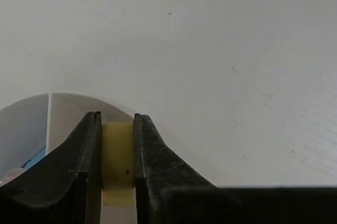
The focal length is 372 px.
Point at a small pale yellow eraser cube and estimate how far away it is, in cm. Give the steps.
Location: (116, 162)
Edges: (117, 122), (117, 206)
Size in pixels = 206 − 122 = 84 px
Real size ≈ 2.9 cm
Distance = focal length × real size ÷ size in pixels = 372 × 2.9 ÷ 84 = 12.8 cm
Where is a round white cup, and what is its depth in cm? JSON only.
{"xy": [7, 136], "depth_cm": 21.4}
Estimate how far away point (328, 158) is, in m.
0.216
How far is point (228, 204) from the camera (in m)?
0.033
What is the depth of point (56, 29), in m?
0.311
